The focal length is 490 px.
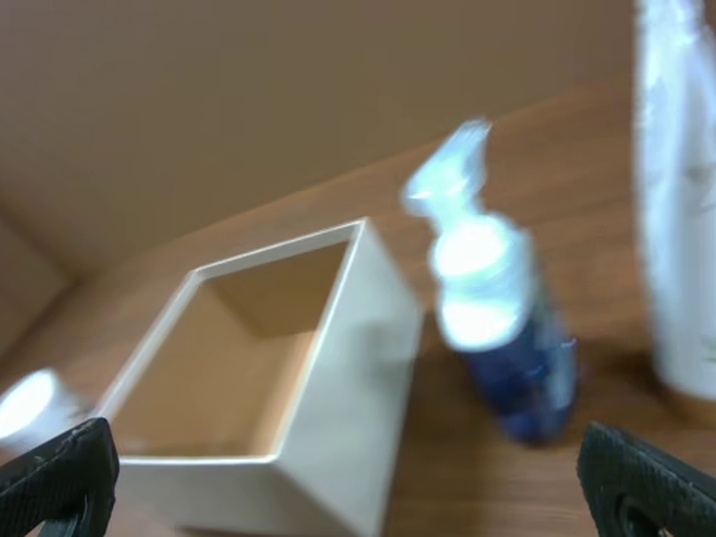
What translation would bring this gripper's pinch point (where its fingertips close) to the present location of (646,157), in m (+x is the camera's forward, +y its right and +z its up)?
(0.081, 0.106, 0.075)

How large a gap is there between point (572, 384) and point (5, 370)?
0.875 meters

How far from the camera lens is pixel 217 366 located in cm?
43.9

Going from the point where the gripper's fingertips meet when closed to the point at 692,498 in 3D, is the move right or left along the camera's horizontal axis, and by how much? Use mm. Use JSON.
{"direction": "right", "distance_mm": 46}

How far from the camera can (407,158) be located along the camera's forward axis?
2.058 ft

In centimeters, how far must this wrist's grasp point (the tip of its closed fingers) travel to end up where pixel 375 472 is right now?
21.5

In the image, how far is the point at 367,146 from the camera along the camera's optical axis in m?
0.662

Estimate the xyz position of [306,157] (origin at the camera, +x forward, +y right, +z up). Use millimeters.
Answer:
(693, -74, 159)

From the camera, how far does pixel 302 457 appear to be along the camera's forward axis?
236 millimetres

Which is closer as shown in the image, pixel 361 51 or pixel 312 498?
pixel 312 498

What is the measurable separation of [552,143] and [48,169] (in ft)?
2.604

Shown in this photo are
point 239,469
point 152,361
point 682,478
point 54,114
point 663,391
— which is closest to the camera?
point 682,478

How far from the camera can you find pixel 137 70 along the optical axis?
653 mm

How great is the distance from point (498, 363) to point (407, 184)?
1.236ft

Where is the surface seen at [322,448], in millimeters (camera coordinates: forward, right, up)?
(250, -18, -93)

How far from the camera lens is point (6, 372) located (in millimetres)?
781

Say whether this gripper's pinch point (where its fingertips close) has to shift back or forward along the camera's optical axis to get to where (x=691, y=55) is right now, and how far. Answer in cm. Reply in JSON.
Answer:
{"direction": "forward", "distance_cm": 5.1}

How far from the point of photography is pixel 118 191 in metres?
0.816

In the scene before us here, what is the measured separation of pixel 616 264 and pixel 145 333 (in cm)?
55.1

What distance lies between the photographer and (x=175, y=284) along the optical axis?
27.55 inches

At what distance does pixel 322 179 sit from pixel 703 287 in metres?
0.574

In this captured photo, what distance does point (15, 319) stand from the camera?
2.950 feet

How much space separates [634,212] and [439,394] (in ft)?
0.672

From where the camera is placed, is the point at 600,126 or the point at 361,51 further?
the point at 361,51

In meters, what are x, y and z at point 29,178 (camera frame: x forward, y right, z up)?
(0.839, -0.573, 0.158)

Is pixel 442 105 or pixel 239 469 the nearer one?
pixel 239 469

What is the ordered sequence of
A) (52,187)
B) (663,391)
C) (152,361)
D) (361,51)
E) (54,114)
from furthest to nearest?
(52,187) → (54,114) → (361,51) → (152,361) → (663,391)
